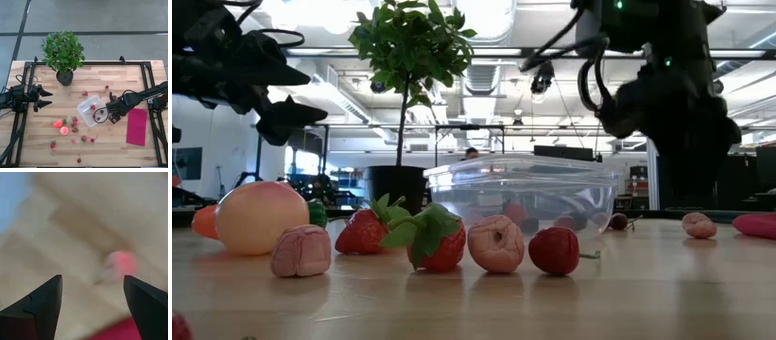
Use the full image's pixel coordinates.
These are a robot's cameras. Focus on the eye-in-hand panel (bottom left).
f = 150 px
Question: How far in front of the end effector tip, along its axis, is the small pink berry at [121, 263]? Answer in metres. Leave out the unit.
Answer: 0.037

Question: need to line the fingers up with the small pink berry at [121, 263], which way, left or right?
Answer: right

